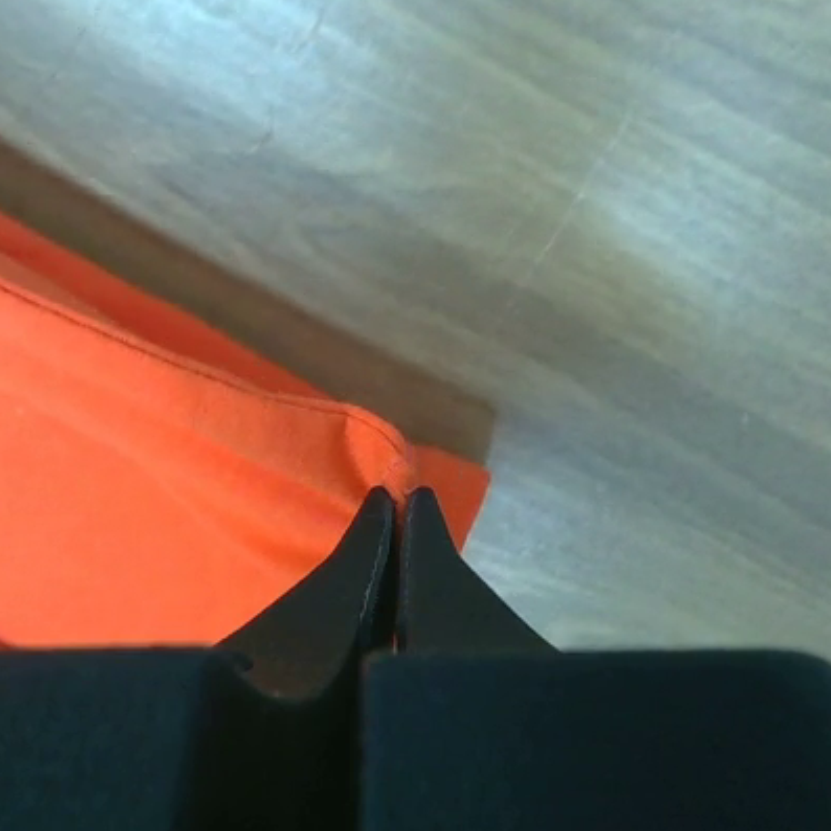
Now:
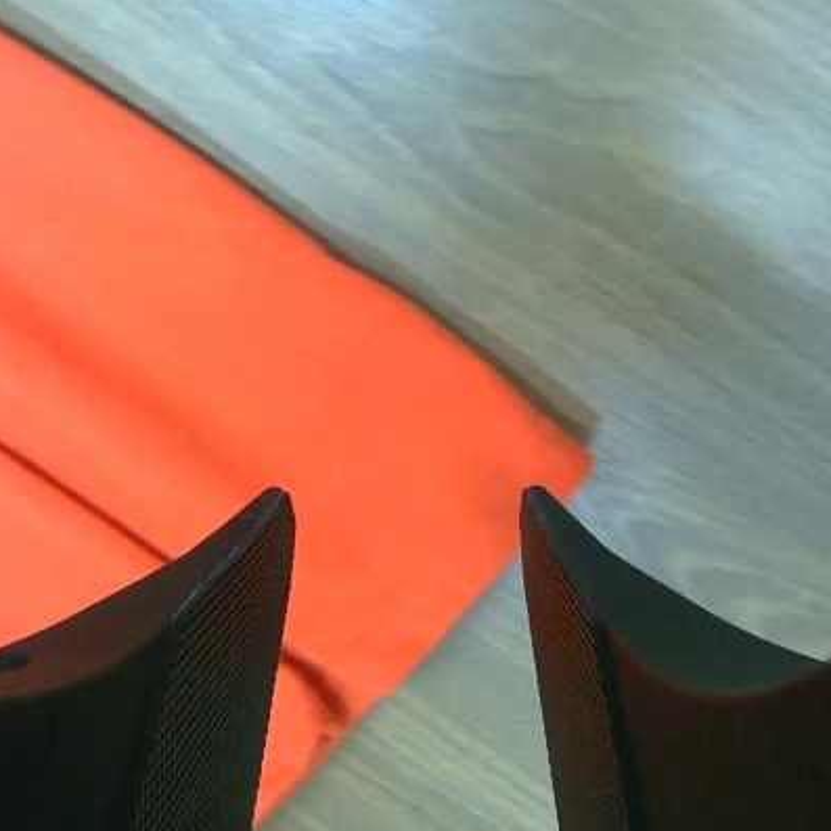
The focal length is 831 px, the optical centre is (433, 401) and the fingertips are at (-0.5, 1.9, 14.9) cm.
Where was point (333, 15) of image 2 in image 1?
[162, 127]
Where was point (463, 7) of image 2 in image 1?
[291, 115]
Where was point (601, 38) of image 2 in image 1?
[422, 134]
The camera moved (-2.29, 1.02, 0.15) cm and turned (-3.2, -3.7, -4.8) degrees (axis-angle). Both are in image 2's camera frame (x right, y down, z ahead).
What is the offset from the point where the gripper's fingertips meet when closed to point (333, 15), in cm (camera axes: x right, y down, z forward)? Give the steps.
Match in image 1: (162, 127)
Lens distortion: small
With the camera's turn undone = (162, 127) rotated by (3.2, 3.7, 4.8) degrees = (241, 60)
Parallax in x = 241 - 333 = -92 px
Pixels from centre = 241 - 433 = -192 px
Depth = (focal length * move right - pixels from centre * move ahead) / parallax = (831 * (-2.29) - (-192) * 0.15) / (-92) = (-1902.99 - (-28.8)) / (-92) = -1874.19 / (-92) = 20.4 cm
Right of the camera = (x - centre x) * depth / focal length = (333 - 433) * 20.4 / 831 = -2.5 cm
Down from the camera = (y - centre y) * depth / focal length = (15 - 401) * 20.4 / 831 = -9.5 cm
Offset = (right, down, depth) - fingertips = (-2.5, -9.5, 20.4) - (-0.5, 1.9, 14.9) = (-2.0, -11.4, 5.5) cm
If I closed now, would that point be between the fingertips? no
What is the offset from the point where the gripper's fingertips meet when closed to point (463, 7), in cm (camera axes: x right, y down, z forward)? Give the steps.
Match in image 1: (291, 115)
Lens distortion: small
With the camera's turn undone = (291, 115) rotated by (3.2, 3.7, 4.8) degrees = (370, 56)
Parallax in x = 370 - 463 = -93 px
Pixels from centre = 370 - 433 = -63 px
Depth = (focal length * move right - pixels from centre * move ahead) / parallax = (831 * (-2.29) - (-63) * 0.15) / (-93) = (-1902.99 - (-9.45)) / (-93) = -1893.54 / (-93) = 20.4 cm
Right of the camera = (x - centre x) * depth / focal length = (463 - 433) * 20.4 / 831 = 0.7 cm
Down from the camera = (y - centre y) * depth / focal length = (7 - 401) * 20.4 / 831 = -9.7 cm
Offset = (right, down, depth) - fingertips = (0.7, -9.7, 20.4) - (-0.5, 1.9, 14.9) = (1.2, -11.6, 5.5) cm
If I closed now, would that point be between the fingertips? no
